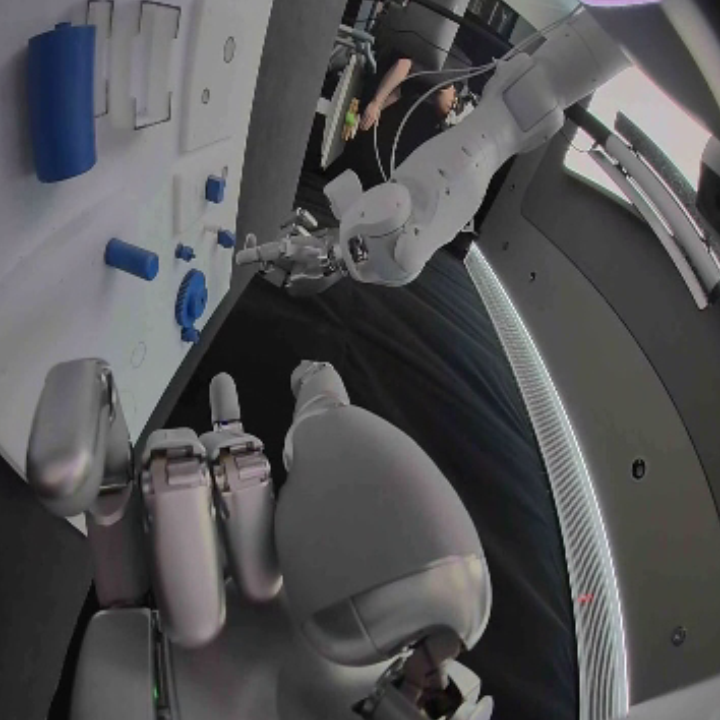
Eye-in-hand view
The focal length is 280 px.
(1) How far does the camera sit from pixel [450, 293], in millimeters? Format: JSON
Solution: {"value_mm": 2174}
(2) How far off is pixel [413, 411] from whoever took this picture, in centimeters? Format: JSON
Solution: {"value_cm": 102.7}
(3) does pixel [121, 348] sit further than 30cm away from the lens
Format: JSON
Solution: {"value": false}
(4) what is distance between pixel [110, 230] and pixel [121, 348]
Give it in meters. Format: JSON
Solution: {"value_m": 0.084}
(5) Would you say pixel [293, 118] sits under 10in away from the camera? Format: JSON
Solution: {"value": false}
